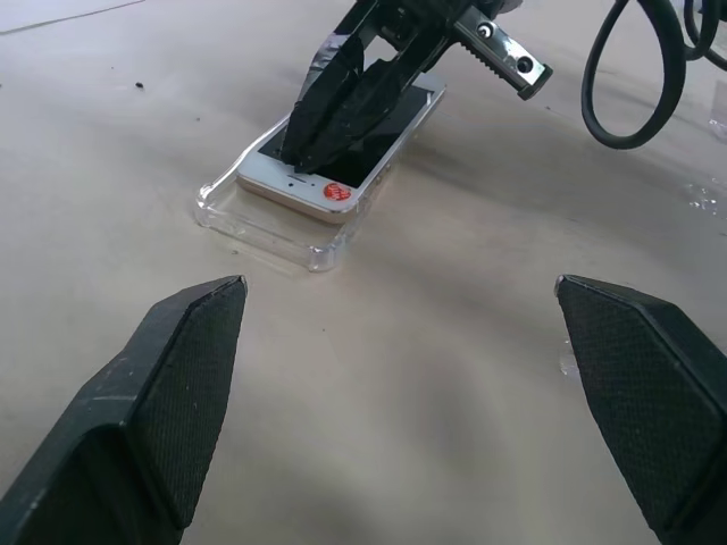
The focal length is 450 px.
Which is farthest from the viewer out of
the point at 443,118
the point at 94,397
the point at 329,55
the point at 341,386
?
the point at 443,118

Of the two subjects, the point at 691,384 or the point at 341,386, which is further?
the point at 341,386

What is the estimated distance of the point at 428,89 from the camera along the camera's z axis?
249 millimetres

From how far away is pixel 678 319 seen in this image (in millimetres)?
71

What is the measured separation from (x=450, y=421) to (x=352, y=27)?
152 mm

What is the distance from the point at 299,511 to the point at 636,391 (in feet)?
0.24

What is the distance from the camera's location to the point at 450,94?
0.26 metres

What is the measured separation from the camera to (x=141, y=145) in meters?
0.18

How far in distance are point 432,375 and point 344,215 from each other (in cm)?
7.1

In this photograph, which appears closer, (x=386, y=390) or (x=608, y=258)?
(x=386, y=390)

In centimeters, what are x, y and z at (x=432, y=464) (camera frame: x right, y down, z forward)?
(1.8, 5.0, 11.6)

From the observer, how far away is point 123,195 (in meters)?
0.16

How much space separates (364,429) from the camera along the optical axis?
120 mm

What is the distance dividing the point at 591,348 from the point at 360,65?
0.463 ft

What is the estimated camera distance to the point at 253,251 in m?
0.16

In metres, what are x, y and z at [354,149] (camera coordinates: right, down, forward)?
(-0.004, -0.055, 0.198)

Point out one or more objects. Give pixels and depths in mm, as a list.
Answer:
- slim white smartphone (337, 153): 183 mm

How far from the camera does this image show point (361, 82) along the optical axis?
0.17 meters
